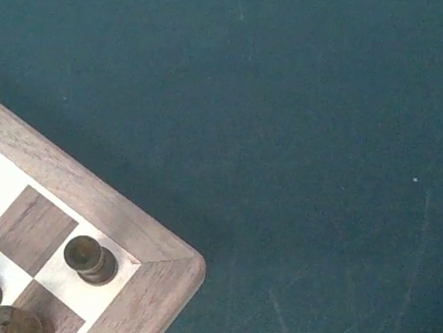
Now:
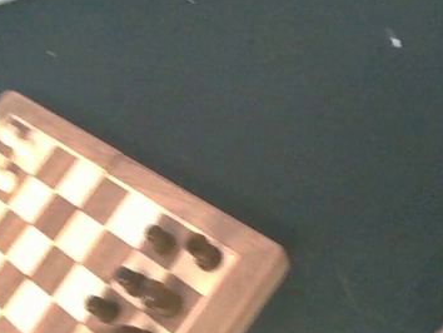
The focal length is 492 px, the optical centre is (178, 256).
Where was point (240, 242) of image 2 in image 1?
[145, 244]
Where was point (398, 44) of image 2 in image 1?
out of view
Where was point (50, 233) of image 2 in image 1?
out of view
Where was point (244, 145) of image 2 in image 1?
[155, 95]
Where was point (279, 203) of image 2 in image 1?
[198, 186]
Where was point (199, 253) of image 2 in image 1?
[86, 267]
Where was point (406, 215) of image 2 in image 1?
[360, 225]
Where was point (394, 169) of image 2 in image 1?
[351, 160]
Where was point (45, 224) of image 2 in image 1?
out of view
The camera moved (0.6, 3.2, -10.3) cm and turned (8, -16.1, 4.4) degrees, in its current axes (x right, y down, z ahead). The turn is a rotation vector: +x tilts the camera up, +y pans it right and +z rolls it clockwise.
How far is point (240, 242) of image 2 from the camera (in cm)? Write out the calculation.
Match in image 1: (145, 244)
Lens distortion: small
With the camera's turn undone = (145, 244) rotated by (-8, 16.1, -4.4) degrees = (287, 311)
Shift in y = 311 − 242 = 69 px
Pixels from centre = 311 − 256 = 55 px
Depth = (focal length × move down − pixels from centre × move ahead) / shift = (492 × 3.2 − 55 × (-10.3)) / 69 = (1574.4 − (-566.5)) / 69 = 2140.9 / 69 = 31.0 cm
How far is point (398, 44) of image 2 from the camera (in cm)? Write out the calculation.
Match in image 1: out of view, so can't triangulate
Estimated depth ≈ 34.5 cm
